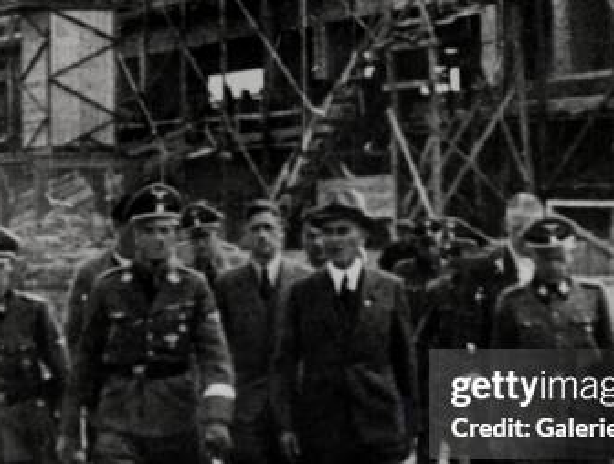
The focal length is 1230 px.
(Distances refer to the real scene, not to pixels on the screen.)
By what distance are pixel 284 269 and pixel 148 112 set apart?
12026mm

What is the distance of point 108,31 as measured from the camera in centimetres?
1634

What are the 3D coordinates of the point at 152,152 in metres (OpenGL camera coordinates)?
(-2.11, 1.09, -16.88)

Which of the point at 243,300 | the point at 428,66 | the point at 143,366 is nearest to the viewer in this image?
the point at 143,366

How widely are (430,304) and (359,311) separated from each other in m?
2.02

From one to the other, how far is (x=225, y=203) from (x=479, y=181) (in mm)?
4441

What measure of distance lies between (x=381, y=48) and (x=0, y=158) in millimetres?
5878

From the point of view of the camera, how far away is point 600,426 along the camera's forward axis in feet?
17.3

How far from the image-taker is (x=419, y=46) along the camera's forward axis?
46.9 ft

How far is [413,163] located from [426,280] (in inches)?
297

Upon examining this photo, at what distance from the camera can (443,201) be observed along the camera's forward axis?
13.9 metres

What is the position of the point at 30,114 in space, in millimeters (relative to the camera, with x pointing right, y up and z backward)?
(-3704, 1575, -16550)

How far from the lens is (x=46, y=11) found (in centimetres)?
1575

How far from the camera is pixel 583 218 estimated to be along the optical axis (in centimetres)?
1420

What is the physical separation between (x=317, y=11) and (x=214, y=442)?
481 inches

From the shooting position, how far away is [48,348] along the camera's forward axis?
5064 mm

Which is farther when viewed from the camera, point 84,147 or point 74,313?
point 84,147

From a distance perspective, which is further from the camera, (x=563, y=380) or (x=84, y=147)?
(x=84, y=147)

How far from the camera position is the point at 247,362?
18.9ft

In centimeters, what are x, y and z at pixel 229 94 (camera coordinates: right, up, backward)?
(-115, 204, -1825)

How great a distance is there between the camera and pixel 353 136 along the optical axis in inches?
593

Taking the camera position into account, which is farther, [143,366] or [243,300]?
[243,300]

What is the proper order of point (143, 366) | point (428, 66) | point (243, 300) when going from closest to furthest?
point (143, 366) < point (243, 300) < point (428, 66)
